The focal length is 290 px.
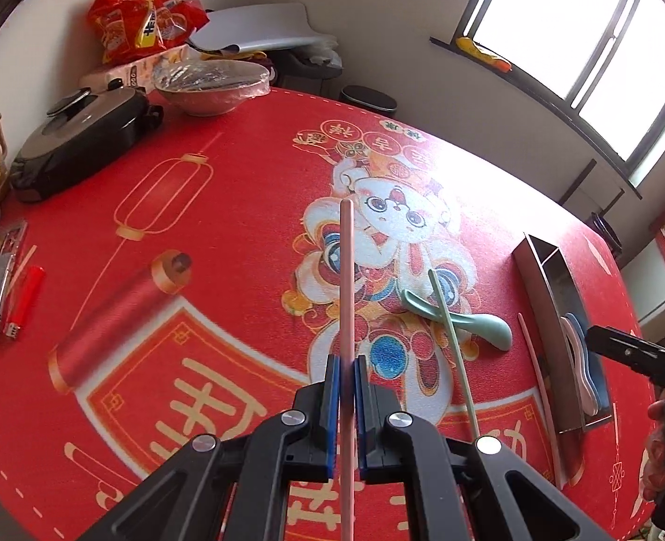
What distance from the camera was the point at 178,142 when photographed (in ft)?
1.145

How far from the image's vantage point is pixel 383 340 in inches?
9.55

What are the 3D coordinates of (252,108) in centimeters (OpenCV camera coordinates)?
(-14.5, -29.3, 44.9)

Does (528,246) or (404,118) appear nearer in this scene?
(528,246)

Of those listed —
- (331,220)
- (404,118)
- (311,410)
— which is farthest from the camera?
(404,118)

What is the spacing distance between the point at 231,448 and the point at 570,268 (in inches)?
23.51

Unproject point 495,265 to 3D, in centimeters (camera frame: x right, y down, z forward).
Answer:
(21.8, -0.9, 34.4)

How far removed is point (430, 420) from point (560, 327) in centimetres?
20.0

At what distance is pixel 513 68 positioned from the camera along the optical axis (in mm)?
899

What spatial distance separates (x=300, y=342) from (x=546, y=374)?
0.288 metres

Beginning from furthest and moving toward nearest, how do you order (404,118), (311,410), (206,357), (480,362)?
(404,118) > (480,362) > (206,357) > (311,410)

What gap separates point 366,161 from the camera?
408 millimetres

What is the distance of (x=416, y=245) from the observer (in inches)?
12.80

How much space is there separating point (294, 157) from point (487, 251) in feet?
0.966

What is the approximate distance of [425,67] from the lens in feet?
3.119

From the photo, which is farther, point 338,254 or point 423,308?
point 338,254

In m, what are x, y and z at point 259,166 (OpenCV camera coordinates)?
(-0.094, -0.133, 0.346)

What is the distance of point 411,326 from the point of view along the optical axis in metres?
0.257

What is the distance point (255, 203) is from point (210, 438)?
0.893 feet

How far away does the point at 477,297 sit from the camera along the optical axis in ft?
0.983

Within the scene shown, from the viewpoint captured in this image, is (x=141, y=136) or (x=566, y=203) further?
(x=566, y=203)

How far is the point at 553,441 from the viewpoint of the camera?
0.669 ft

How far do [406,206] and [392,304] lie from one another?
158mm
